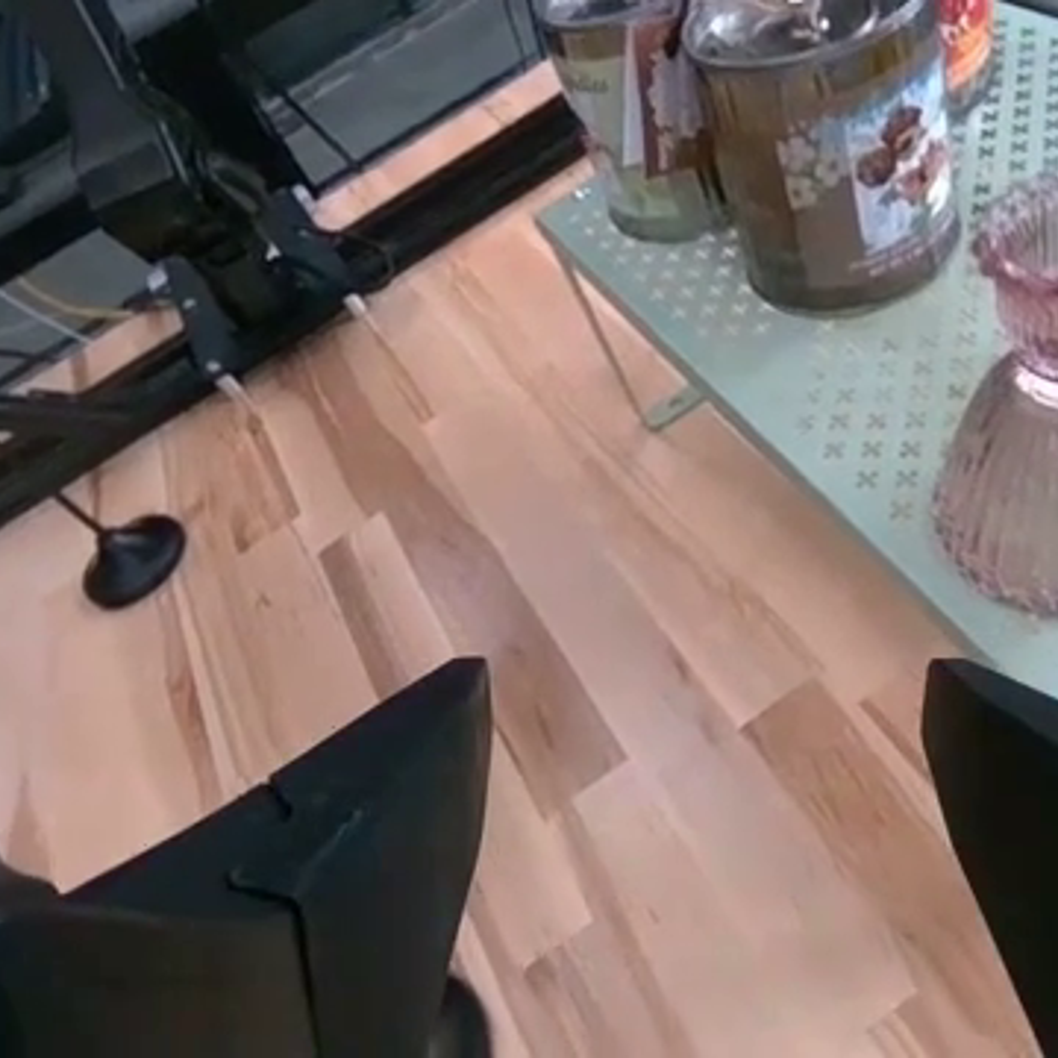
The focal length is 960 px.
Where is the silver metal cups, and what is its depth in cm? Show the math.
Position in the image: (809, 133)
Edge pixels: (718, 160), (949, 136)
Apparent span = √((949 - 718)² + (160 - 136)²) = 232 px
Real span ≈ 7.1 cm
Distance from the camera = focal length × real span / apparent span = 960 × 7.1 / 232 = 29.4 cm
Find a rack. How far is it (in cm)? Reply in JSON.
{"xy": [912, 398], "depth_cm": 29.0}
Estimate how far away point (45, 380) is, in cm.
78.8
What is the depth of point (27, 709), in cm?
54.6
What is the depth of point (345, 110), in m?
3.131
